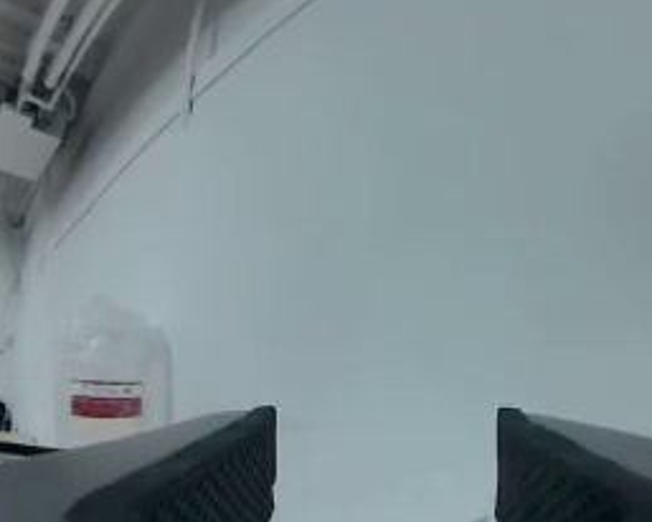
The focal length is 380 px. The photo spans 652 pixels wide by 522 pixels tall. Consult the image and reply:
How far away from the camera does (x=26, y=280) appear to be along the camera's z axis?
3277 mm

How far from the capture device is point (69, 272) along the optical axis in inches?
81.46

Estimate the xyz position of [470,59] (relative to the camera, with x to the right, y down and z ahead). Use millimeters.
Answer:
(252, -357, 587)

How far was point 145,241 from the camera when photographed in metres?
1.336

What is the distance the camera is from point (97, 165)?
2.187 meters

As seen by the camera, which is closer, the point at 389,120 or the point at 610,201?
the point at 610,201

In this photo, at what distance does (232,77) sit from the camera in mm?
1151

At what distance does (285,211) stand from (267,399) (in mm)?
400

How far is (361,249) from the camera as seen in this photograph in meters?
0.683

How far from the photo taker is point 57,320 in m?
2.132

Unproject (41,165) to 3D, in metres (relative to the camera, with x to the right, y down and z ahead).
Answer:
(-2.311, -0.701, 2.719)

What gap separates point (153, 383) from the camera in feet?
3.372

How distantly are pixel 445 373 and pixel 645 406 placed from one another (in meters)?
0.273

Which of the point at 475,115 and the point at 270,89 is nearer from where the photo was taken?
the point at 475,115

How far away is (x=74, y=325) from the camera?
3.206 feet

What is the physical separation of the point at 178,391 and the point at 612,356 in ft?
3.323

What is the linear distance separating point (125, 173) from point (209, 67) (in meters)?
0.695

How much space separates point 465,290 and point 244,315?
0.521m

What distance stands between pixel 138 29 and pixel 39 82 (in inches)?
28.40

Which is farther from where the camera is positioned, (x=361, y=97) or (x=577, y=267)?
(x=361, y=97)

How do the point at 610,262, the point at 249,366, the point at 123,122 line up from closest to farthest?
the point at 610,262 < the point at 249,366 < the point at 123,122

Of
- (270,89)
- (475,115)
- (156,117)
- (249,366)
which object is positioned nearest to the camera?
(475,115)

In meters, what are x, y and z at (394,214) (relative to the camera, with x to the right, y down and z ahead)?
(0.117, -0.080, 0.646)
